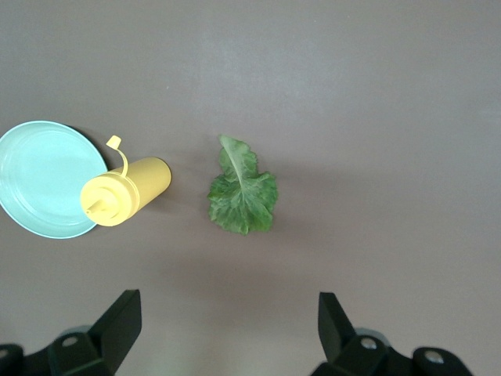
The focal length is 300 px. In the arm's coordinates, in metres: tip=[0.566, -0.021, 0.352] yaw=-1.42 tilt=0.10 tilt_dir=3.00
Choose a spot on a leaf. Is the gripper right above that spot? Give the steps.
Leaf: at (243, 196)
Where the gripper would land: (249, 182)
Offset right in the picture ≈ -0.012 m
Offset up in the picture ≈ -0.024 m
Picture right, in the arm's axes = (cos(yaw), sin(yaw)) = (cos(-1.42), sin(-1.42)) = (0.150, -0.989)
Picture up, in the arm's axes = (-sin(yaw), cos(yaw)) = (0.989, 0.150)
Move = offset right × picture right + offset up × picture up = -0.012 × (0.150, -0.989) + (-0.024) × (0.989, 0.150) = (-0.026, 0.008) m
Goal = tip + move = (0.566, -0.021) + (-0.026, 0.008) = (0.540, -0.013) m
Length of the move = √((-0.026)² + 0.008²) = 0.027 m
Lined up (within 0.02 m)? 0.027 ≥ 0.02, so no
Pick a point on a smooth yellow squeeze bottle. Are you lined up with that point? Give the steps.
Smooth yellow squeeze bottle: at (117, 193)
Where the gripper would land: (249, 182)
Offset right in the picture ≈ -0.149 m
Offset up in the picture ≈ 0.016 m, after correcting for the viewing angle (in raw pixels, the point is below the landing spot)
Picture right, in the arm's axes = (cos(yaw), sin(yaw)) = (cos(-1.42), sin(-1.42)) = (0.150, -0.989)
Picture up, in the arm's axes = (-sin(yaw), cos(yaw)) = (0.989, 0.150)
Move = offset right × picture right + offset up × picture up = -0.149 × (0.150, -0.989) + 0.016 × (0.989, 0.150) = (-0.007, 0.150) m
Goal = tip + move = (0.566, -0.021) + (-0.007, 0.150) = (0.559, 0.129) m
Length of the move = √((-0.007)² + 0.150²) = 0.150 m
Lined up (within 0.02 m)? 0.150 ≥ 0.02, so no
